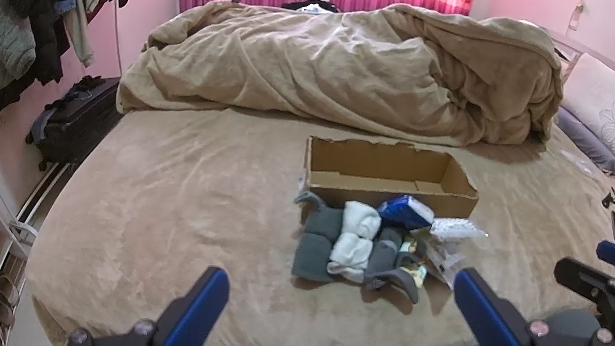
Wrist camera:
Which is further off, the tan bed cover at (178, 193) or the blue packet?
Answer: tan bed cover
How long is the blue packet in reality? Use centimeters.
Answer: 6.8
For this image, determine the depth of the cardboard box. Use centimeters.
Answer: 46.7
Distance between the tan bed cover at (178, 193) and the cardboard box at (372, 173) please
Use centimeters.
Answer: 32.7
